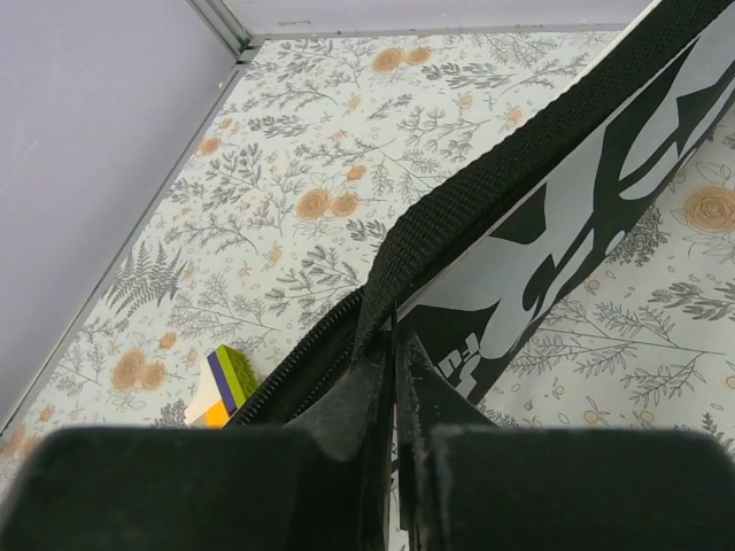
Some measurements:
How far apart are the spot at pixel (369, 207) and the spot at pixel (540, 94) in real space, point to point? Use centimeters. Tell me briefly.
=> Close to 19.4 centimeters.
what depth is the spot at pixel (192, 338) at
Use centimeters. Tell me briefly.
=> Roughly 51.9 centimeters.
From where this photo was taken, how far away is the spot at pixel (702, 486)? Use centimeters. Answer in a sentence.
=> Its depth is about 3.0 centimeters.
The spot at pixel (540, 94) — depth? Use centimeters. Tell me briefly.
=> About 46.0 centimeters.
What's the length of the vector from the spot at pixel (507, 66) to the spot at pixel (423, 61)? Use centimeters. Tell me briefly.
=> Approximately 10.2 centimeters.
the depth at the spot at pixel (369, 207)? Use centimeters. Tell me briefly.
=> Maybe 49.1 centimeters.
